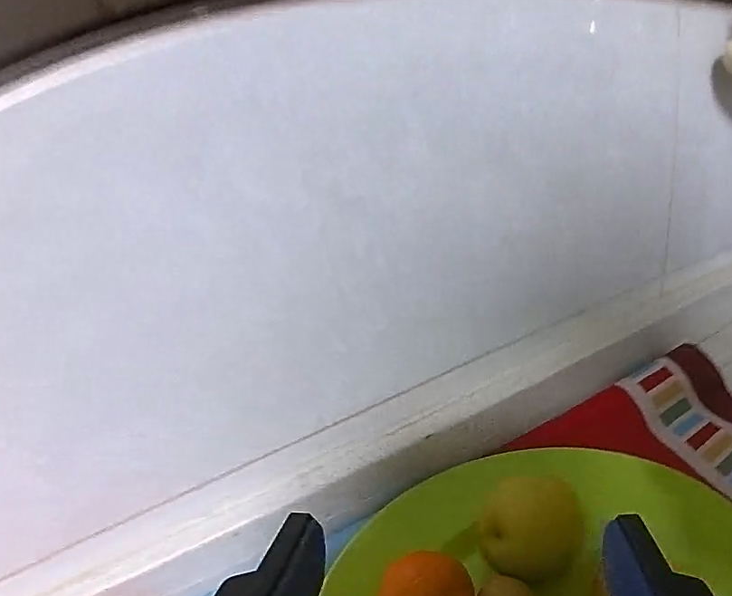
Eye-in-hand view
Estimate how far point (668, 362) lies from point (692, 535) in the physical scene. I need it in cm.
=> About 13.3 cm.
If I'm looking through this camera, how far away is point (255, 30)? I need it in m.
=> About 0.183 m.
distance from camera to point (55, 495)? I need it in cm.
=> About 21.0 cm.
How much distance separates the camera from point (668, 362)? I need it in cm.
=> About 31.7 cm.
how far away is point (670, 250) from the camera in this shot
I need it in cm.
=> About 33.4 cm.
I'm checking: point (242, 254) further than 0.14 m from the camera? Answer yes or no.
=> Yes.
